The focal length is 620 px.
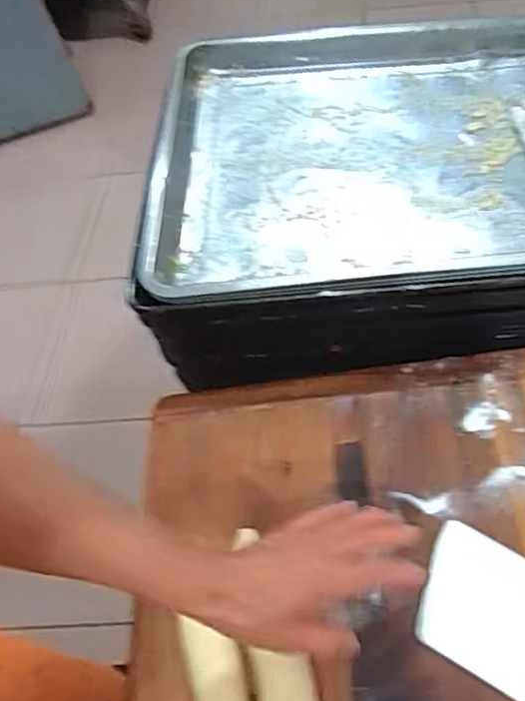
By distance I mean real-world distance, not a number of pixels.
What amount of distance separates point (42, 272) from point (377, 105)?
167.1 centimetres

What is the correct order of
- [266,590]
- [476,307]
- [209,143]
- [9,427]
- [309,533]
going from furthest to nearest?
[209,143] > [476,307] > [309,533] > [266,590] > [9,427]

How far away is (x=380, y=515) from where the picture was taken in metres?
0.464

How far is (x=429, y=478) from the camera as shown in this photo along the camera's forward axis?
1.854 feet

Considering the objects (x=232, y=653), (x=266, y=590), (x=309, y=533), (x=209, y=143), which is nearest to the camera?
(x=266, y=590)

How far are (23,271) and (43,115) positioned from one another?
0.513 meters

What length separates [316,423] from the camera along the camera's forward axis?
623mm

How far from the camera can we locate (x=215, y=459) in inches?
24.85

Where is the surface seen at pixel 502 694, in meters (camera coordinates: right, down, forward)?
(0.182, 0.256, 0.463)

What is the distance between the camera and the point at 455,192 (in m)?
0.663

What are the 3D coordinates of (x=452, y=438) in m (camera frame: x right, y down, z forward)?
(0.184, 0.083, 0.579)

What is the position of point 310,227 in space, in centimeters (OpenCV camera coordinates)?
(5.7, -13.9, 68.2)

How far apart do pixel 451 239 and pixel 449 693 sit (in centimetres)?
41.4

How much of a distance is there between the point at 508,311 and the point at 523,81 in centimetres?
36.2

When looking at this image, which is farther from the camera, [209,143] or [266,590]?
[209,143]

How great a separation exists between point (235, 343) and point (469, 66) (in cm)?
48.0

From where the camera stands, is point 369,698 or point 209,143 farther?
point 209,143

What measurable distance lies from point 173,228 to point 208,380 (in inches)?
6.81

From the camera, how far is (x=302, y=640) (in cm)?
42.2

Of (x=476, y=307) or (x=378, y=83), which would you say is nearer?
(x=476, y=307)

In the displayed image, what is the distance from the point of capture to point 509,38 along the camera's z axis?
741 millimetres

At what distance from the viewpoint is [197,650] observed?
0.501 m

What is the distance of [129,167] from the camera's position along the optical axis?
6.978ft
